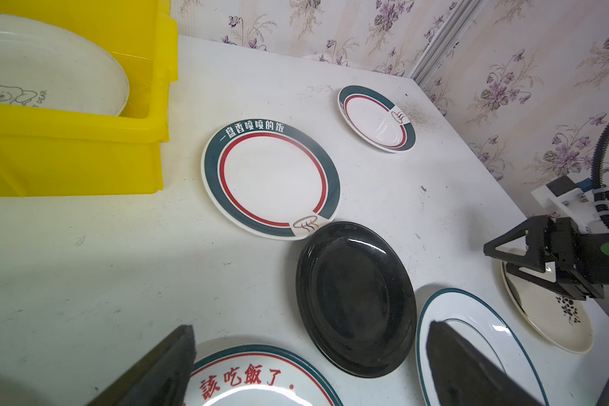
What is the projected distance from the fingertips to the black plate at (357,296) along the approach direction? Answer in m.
0.137 metres.

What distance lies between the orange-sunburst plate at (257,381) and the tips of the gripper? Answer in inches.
5.5 inches.

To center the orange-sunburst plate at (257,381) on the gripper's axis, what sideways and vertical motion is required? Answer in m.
0.043 metres left / 0.121 metres down.

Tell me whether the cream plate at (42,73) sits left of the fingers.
Yes.

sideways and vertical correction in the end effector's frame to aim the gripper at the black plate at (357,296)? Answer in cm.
5.3 centimetres right / 12.8 centimetres down.

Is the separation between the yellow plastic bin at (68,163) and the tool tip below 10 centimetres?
No.

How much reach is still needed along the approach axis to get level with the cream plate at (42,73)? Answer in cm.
23.4 centimetres.

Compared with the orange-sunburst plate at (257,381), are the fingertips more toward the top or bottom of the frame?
Top.

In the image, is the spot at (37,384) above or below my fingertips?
Below.

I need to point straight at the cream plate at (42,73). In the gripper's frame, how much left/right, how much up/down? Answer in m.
0.292 metres left / 0.086 metres up.

